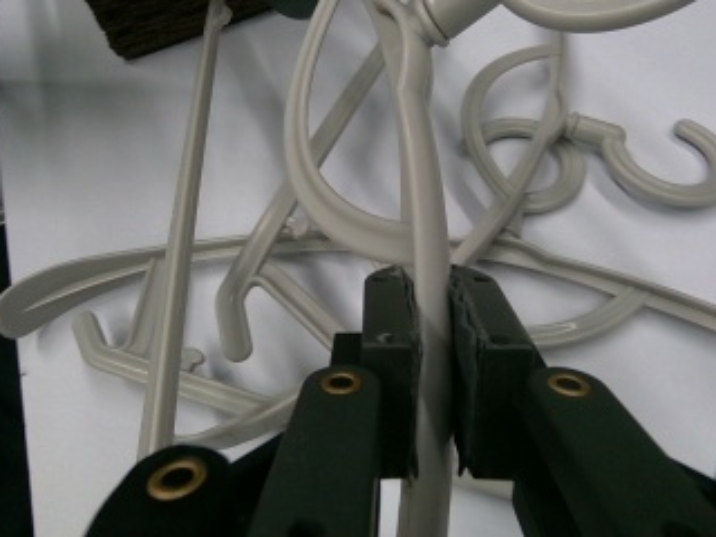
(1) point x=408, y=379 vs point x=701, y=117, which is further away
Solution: Point x=701, y=117, I'd say.
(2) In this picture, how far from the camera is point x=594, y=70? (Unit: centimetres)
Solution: The camera is 28.2 centimeters from point x=594, y=70.
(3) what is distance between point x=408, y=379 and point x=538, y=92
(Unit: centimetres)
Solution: Around 25.7 centimeters, point to point.
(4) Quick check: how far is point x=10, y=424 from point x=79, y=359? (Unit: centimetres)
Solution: I get 11.4 centimeters.
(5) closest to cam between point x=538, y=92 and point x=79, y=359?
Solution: It looks like point x=79, y=359 is nearer.
